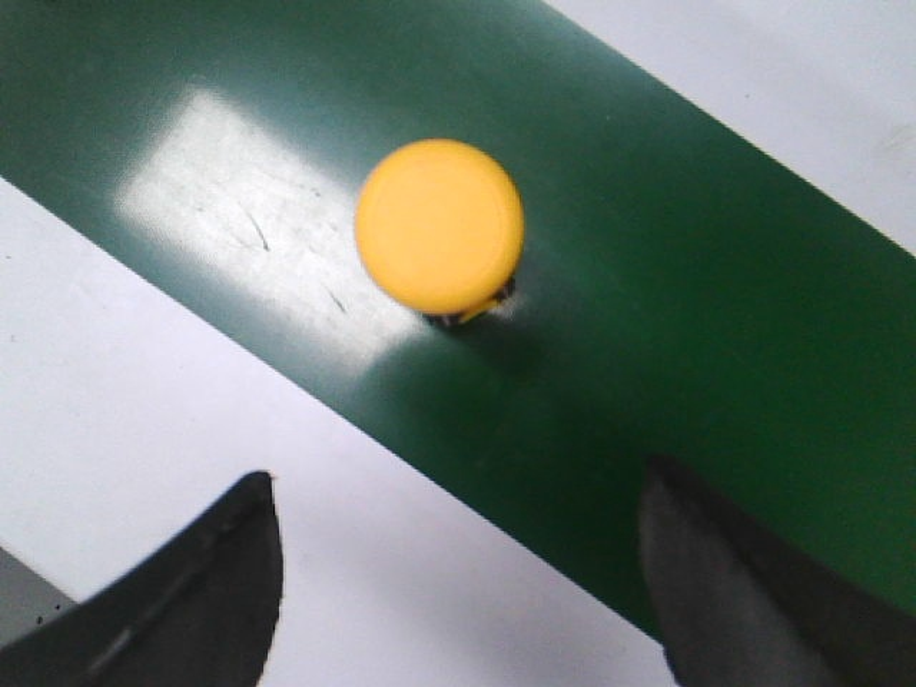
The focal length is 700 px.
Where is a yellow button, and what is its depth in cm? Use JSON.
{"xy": [440, 222], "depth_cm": 11.5}
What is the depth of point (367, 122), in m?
0.22
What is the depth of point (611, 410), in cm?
22.6
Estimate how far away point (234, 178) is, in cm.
21.9
